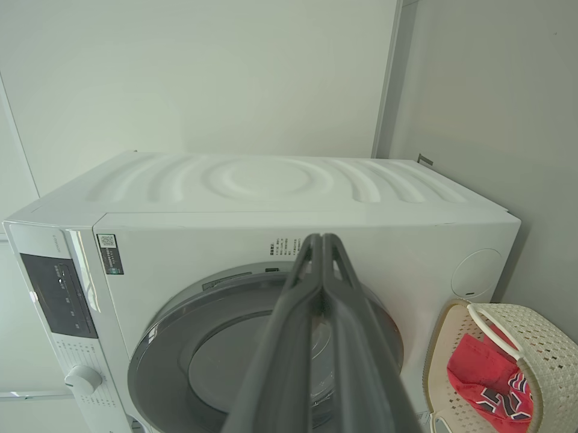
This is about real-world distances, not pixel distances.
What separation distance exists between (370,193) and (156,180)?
0.415 m

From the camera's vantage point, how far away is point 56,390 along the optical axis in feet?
3.804

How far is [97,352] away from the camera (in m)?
0.507

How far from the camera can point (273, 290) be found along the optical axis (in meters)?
0.435

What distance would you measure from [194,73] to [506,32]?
0.787 metres

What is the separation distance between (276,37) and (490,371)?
0.974 meters

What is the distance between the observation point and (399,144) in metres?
1.059

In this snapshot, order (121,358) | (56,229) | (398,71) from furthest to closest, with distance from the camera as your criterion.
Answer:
(398,71) > (121,358) > (56,229)

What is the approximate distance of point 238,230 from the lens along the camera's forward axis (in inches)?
17.09

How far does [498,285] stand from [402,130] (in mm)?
657

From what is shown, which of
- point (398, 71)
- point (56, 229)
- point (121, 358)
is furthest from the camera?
point (398, 71)

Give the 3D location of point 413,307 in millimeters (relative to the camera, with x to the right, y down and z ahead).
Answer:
(224, 164, 507)

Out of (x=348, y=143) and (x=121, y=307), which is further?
(x=348, y=143)

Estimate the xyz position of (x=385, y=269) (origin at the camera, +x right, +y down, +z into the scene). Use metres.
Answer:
(0.158, 0.088, 0.473)

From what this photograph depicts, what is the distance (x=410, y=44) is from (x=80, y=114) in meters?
1.061

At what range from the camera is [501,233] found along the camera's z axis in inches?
18.59

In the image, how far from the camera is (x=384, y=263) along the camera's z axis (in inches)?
18.44

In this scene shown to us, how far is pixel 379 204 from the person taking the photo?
53.8 cm

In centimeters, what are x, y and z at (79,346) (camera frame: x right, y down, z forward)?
(-35.7, 22.1, 50.3)

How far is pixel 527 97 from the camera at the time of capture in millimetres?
519

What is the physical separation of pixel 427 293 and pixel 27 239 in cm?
62.5

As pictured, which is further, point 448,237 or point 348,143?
point 348,143

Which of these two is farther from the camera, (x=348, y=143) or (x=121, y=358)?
(x=348, y=143)
